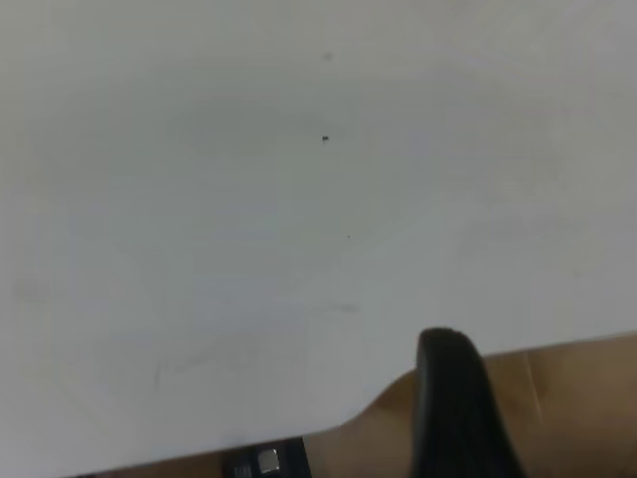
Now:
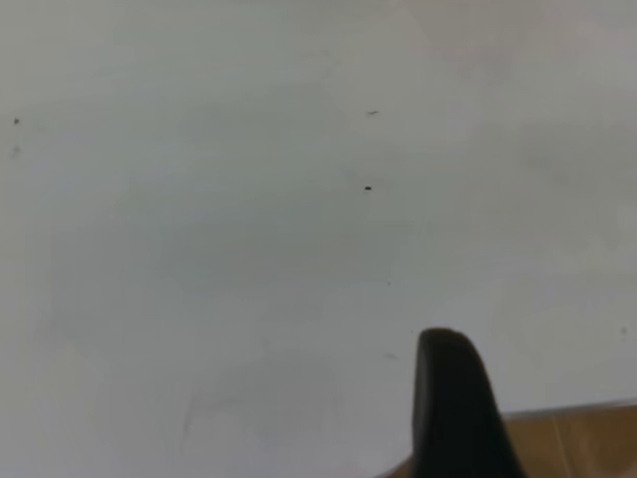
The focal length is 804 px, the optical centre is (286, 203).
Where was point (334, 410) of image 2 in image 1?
[301, 361]
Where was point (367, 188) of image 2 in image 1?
[325, 138]
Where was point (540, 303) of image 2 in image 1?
[497, 247]
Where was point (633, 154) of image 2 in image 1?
[591, 90]
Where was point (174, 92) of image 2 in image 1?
[124, 38]
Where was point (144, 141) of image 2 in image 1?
[96, 93]
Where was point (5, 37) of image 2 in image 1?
out of view
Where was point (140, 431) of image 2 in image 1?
[113, 391]
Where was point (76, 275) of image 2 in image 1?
[38, 239]
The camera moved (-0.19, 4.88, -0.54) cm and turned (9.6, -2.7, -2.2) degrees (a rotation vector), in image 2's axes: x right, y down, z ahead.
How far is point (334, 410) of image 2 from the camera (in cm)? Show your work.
Match in image 1: (301, 361)
Lens distortion: small
Corrected for the turn = (301, 361) rotated by (-9.6, 2.7, 2.2) degrees = (332, 509)
Disparity in y = 509 - 410 = 99 px
Pixels from centre = 509 - 203 = 306 px
Depth = (focal length * move down - pixels from centre * move ahead) / disparity = (804 * 4.88 - 306 * (-0.54)) / 99 = (3923.52 - (-165.24)) / 99 = 4088.76 / 99 = 41.3 cm
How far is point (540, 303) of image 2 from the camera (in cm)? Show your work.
Match in image 1: (497, 247)
Lens distortion: small
Corrected for the turn = (497, 247) rotated by (-9.6, 2.7, 2.2) degrees = (539, 395)
Disparity in y = 395 - 303 = 92 px
Pixels from centre = 395 - 203 = 192 px
Depth = (focal length * move down - pixels from centre * move ahead) / disparity = (804 * 4.88 - 192 * (-0.54)) / 92 = (3923.52 - (-103.68)) / 92 = 4027.2 / 92 = 43.8 cm
